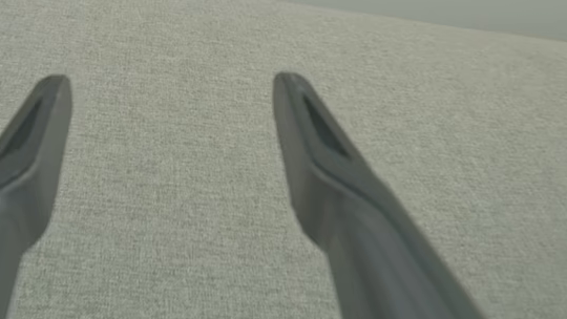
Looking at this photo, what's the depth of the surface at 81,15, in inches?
It's roughly 13in from the lens.
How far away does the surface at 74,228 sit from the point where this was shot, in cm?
22cm or so.
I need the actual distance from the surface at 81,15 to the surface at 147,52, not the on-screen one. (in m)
About 0.06m apart.
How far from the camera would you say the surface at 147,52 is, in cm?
About 32cm from the camera.
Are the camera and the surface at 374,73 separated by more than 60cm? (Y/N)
N
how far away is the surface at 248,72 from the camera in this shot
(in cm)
The depth is 33cm.
